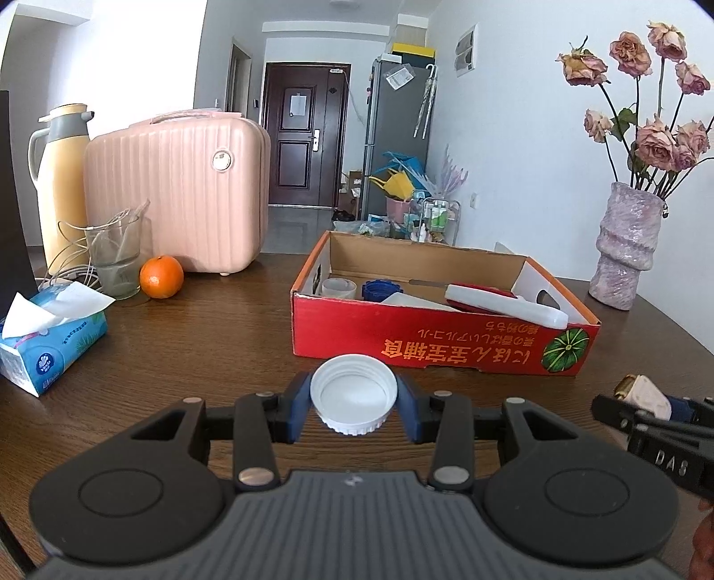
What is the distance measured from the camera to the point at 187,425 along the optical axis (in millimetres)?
75

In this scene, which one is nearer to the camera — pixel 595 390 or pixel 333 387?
pixel 333 387

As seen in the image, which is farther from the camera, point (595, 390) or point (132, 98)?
point (132, 98)

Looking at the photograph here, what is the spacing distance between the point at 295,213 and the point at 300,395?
4372mm

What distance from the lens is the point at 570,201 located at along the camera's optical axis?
945mm

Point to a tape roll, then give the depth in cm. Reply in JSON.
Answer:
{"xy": [338, 287], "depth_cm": 44.0}

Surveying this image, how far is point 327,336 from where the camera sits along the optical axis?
1.011 feet

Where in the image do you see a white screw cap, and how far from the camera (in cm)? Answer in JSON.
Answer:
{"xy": [354, 394], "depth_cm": 14.1}

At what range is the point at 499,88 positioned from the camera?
4.522 ft

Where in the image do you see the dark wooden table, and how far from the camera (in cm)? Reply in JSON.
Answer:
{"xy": [201, 357], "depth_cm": 30.5}

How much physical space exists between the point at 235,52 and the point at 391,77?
177.6 cm

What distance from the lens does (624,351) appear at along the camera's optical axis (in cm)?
37.2

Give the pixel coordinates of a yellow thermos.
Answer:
[60,188]

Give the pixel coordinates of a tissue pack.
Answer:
(49, 335)

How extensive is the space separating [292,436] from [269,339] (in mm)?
259

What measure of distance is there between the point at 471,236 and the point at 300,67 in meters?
3.659

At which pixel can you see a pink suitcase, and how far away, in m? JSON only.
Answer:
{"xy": [179, 192], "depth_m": 0.401}

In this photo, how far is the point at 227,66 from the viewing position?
2.548 meters

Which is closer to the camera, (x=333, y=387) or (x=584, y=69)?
(x=333, y=387)

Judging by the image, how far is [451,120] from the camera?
213.6 cm

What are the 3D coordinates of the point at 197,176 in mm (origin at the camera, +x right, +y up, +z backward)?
(-214, 165, -395)

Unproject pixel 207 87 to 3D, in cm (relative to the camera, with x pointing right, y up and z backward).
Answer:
(-126.1, 178.7, -222.6)

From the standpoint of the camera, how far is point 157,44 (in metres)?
1.745
